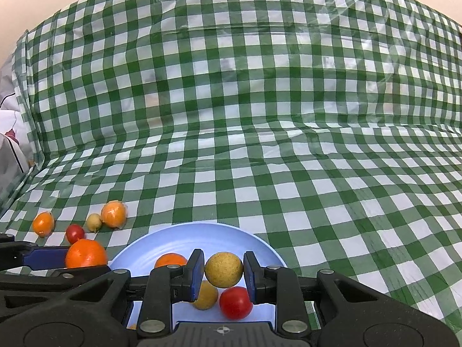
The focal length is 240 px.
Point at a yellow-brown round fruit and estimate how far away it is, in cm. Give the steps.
Pixel: (224, 269)
Edges: (224, 251), (224, 288)
Size in pixels = 288 - 251 = 37 px
Actual size ~ 2.0 cm
Distance = focal length * actual size / size in pixels = 240 * 2.0 / 37 = 13.0 cm
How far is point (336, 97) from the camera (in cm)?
51.8
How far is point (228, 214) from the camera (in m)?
0.33
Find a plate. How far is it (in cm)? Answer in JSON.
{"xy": [200, 238], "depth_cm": 28.5}
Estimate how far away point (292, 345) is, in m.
0.05
